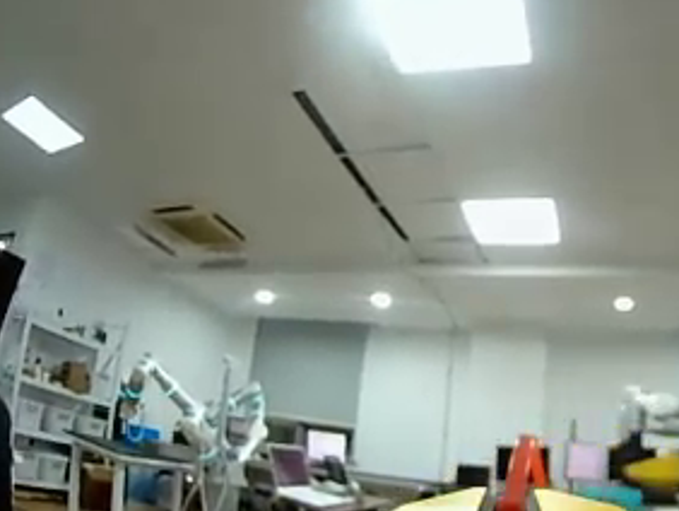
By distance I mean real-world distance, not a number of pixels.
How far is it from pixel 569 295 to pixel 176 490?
3.697 meters

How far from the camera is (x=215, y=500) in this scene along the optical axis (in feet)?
8.805

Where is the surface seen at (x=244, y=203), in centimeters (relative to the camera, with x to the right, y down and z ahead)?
(-73.4, -38.1, 381.8)

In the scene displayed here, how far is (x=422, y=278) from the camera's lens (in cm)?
424.5

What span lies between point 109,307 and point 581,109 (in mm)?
4617

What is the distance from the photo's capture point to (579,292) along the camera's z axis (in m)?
3.933

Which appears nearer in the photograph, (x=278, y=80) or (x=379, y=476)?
(x=278, y=80)

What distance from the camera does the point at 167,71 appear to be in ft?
8.288

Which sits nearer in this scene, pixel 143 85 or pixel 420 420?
pixel 143 85

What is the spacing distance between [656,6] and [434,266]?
2863 mm

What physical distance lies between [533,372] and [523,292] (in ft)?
2.998

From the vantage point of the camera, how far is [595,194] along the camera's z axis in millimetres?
2768

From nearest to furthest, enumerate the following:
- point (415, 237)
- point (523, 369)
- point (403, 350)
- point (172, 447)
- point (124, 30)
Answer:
point (124, 30) < point (172, 447) < point (415, 237) < point (523, 369) < point (403, 350)

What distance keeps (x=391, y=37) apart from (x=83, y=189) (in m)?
3.267

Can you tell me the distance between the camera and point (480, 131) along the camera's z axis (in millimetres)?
2511

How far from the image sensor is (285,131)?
9.383ft

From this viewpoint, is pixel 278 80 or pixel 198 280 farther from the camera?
pixel 198 280

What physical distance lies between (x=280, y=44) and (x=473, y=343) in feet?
11.768

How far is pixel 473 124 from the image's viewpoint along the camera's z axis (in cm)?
246.6

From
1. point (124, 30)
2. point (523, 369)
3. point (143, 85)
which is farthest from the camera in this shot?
point (523, 369)

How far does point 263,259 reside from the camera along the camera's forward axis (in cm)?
483.8

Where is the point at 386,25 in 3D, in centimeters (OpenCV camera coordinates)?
(13.6, -92.5, 192.6)

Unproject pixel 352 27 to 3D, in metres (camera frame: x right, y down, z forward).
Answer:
(0.001, -0.962, 2.048)
